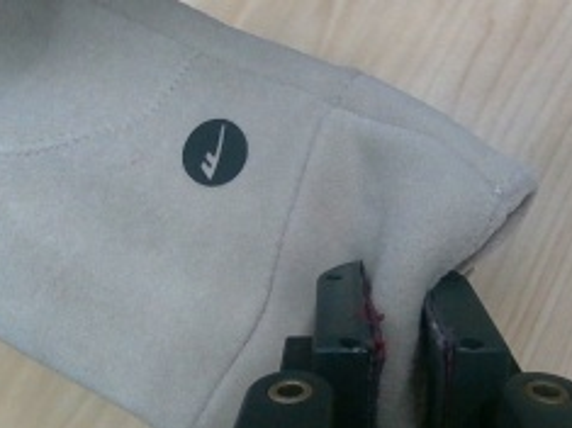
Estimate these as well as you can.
Would the round dark logo located at (x=215, y=147) go between two walls 35 mm apart?
=> yep
Length of the straight line joining the round dark logo located at (x=215, y=147) and the fabric located at (x=110, y=195) in mm? A rough figure will do.
=> 31 mm
What's the range from the camera to the fabric located at (x=110, y=195) in mm? A rough figure will do.
=> 143 mm
